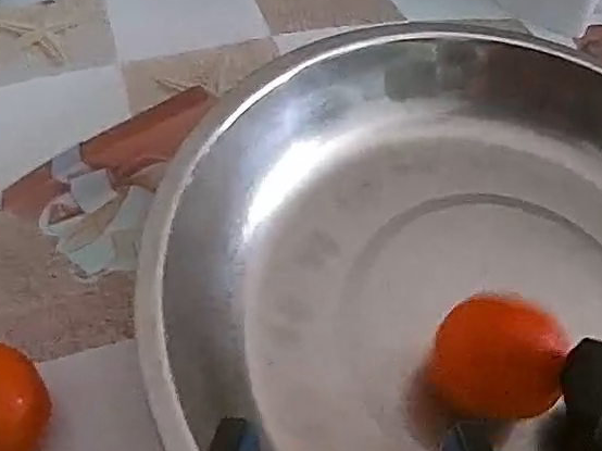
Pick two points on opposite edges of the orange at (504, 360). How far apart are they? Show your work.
True size ≈ 3.7 cm
Endpoints: (430, 346), (562, 371)
Size in the image = sqrt((562 - 430)^2 + (371 - 346)^2) = 134 px
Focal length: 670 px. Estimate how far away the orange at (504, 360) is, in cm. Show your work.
Distance = focal length * true size / size in the image = 670 * 3.7 / 134 = 18.5 cm
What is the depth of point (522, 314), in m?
0.176
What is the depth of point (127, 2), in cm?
27.8
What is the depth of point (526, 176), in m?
0.254
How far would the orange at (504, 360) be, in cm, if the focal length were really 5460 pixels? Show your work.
Distance = focal length * true size / size in the image = 5460 * 3.7 / 134 = 150.8 cm
